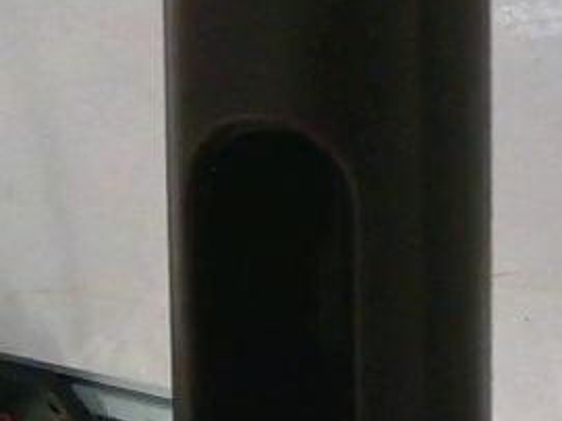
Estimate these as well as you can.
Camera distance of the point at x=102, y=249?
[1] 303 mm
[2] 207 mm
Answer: [1] 303 mm
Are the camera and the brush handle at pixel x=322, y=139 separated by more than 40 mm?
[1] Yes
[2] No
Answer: [1] Yes
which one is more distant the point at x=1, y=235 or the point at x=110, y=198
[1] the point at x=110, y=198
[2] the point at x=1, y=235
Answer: [2] the point at x=1, y=235
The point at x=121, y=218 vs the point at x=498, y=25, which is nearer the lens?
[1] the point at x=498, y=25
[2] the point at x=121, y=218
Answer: [1] the point at x=498, y=25
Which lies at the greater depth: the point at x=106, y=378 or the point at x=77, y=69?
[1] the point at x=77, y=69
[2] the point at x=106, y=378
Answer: [2] the point at x=106, y=378
